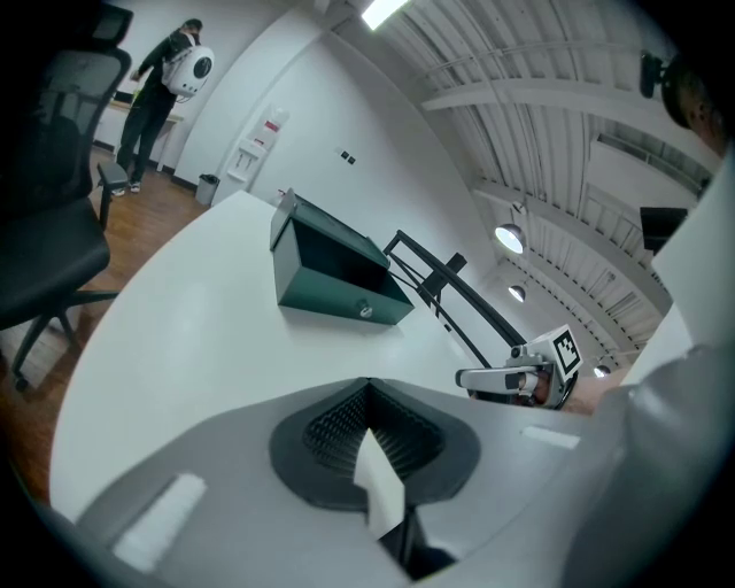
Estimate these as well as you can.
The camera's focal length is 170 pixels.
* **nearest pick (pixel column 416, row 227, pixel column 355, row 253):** pixel column 355, row 253
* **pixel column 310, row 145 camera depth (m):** 1.49
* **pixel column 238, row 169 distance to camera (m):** 1.34
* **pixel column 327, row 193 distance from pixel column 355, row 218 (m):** 0.45
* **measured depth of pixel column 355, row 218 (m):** 2.06
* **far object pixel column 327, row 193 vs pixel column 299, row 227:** pixel column 327, row 193
